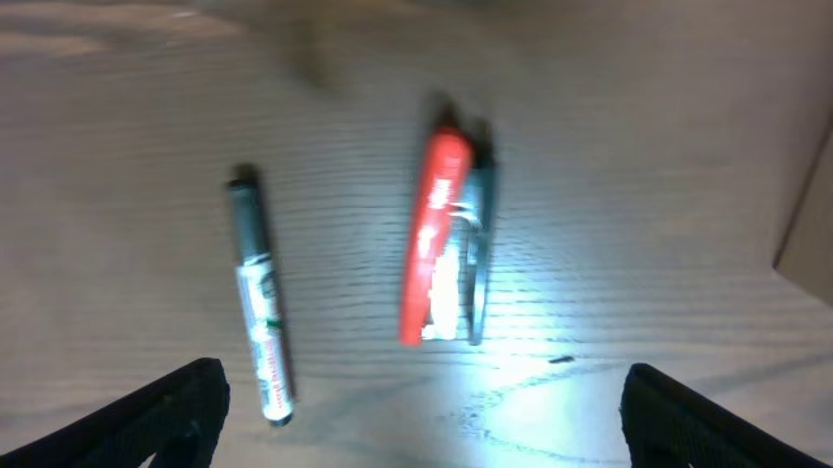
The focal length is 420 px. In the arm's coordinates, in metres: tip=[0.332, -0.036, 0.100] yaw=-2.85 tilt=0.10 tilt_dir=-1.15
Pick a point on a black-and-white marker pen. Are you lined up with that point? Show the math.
Black-and-white marker pen: pixel (255, 271)
Spot straight below the gripper: (421, 239)
Gap right in the picture ≈ -0.077 m
Gap up in the picture ≈ -0.020 m
Picture right, in the arm's axes = (cos(yaw), sin(yaw)) = (cos(-2.85), sin(-2.85)) = (-0.958, -0.287)
Picture up, in the arm's axes = (-sin(yaw), cos(yaw)) = (0.287, -0.958)
Move = gap right · picture right + gap up · picture up = -0.077 · (-0.958, -0.287) + (-0.020) · (0.287, -0.958) = (0.068, 0.041) m
New position = tip + move = (0.332, -0.036) + (0.068, 0.041) = (0.400, 0.005) m
Distance to move = √(0.068² + 0.041²) = 0.079 m
Lined up (within 0.02 m)? 0.079 ≥ 0.02, so no
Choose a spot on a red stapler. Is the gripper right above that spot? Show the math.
Red stapler: pixel (449, 246)
Spot straight below the gripper: (421, 239)
Gap right in the picture ≈ 0.012 m
Gap up in the picture ≈ -0.005 m
Picture right, in the arm's axes = (cos(yaw), sin(yaw)) = (cos(-2.85), sin(-2.85)) = (-0.958, -0.287)
Picture up, in the arm's axes = (-sin(yaw), cos(yaw)) = (0.287, -0.958)
Move = gap right · picture right + gap up · picture up = 0.012 · (-0.958, -0.287) + (-0.005) · (0.287, -0.958) = (-0.013, 0.001) m
New position = tip + move = (0.332, -0.036) + (-0.013, 0.001) = (0.319, -0.035) m
Distance to move = √((-0.013)² + 0.001²) = 0.013 m
Lined up (within 0.02 m)? 0.013 < 0.02, so yes
